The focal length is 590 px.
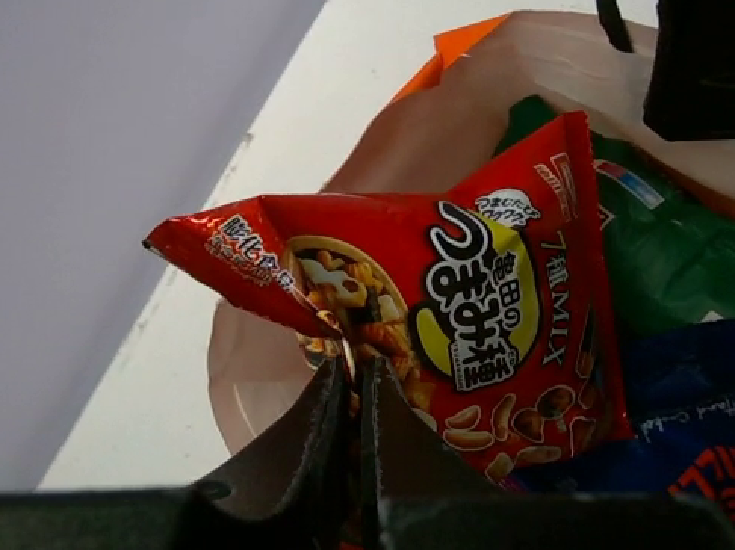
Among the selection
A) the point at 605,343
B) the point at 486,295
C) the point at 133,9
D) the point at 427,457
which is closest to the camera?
the point at 427,457

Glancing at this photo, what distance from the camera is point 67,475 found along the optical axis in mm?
646

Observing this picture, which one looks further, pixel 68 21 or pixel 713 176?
pixel 68 21

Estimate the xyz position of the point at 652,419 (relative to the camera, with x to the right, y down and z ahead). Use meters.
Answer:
(0.096, 0.048, 0.193)

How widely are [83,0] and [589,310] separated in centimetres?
51.7

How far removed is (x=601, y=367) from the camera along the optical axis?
0.181m

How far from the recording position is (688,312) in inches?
7.27

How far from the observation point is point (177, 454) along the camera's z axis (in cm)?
56.3

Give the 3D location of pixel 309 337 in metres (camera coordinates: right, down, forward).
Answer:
(-0.013, 0.014, 0.136)

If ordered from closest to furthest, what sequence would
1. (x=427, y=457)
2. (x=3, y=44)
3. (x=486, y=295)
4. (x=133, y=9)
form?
1. (x=427, y=457)
2. (x=486, y=295)
3. (x=3, y=44)
4. (x=133, y=9)

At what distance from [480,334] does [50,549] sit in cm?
12.9

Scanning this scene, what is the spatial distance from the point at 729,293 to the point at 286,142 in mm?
483

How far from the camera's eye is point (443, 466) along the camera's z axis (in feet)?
0.265

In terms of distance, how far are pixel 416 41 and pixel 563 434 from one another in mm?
453

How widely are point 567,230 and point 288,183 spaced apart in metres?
0.444

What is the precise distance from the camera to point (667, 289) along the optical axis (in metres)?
0.190

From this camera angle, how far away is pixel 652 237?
19.7 cm

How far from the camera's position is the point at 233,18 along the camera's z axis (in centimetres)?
60.0

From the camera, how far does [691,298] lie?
0.185 metres

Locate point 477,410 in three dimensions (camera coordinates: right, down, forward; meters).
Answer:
(0.030, 0.036, 0.158)

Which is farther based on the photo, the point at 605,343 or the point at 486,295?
the point at 605,343

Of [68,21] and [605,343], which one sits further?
[68,21]

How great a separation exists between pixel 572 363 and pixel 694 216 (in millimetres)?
72
